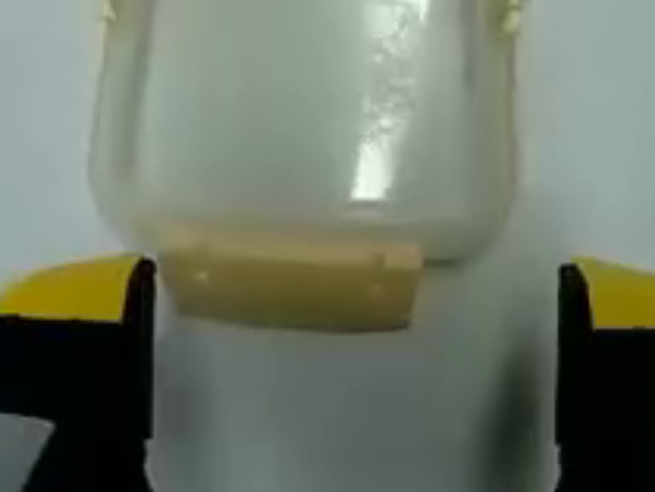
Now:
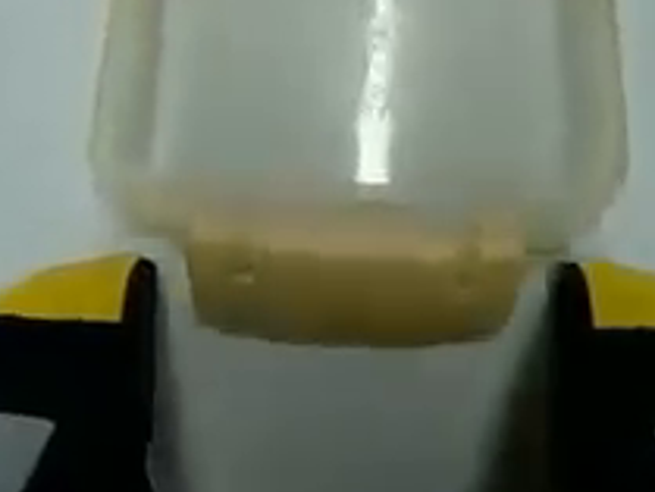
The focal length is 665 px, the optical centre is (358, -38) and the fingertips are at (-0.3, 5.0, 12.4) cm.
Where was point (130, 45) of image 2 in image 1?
[119, 83]
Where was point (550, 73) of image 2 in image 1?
[465, 107]
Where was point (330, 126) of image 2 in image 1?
[298, 149]
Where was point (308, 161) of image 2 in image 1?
[281, 181]
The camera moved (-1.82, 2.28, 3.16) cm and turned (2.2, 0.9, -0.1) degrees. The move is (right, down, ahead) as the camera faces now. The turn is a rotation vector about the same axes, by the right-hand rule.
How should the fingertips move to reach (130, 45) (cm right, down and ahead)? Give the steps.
Same point in image 1: (119, 83)
Lens distortion: too large to triangulate
Depth by eye ≈ 14.7 cm
Right of the camera ≈ -5.3 cm
Down from the camera ≈ 1.9 cm
From the fingertips = (right, down, depth) − fingertips = (-5.3, 1.9, 14.7) − (-0.3, 5.0, 12.4) = (-5.0, -3.1, 2.3) cm
Between the fingers? no
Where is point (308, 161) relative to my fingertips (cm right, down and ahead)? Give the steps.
Same point in image 1: (281, 181)
Lens distortion: too large to triangulate
Depth by eye ≈ 13.6 cm
Right of the camera = (x − centre x) × depth / focal length = (308 − 358) × 13.6 / 665 = -1.0 cm
Down from the camera = (y − centre y) × depth / focal length = (161 − (-38)) × 13.6 / 665 = 4.1 cm
From the fingertips = (right, down, depth) − fingertips = (-1.0, 4.1, 13.6) − (-0.3, 5.0, 12.4) = (-0.7, -0.9, 1.2) cm
Between the fingers? maybe
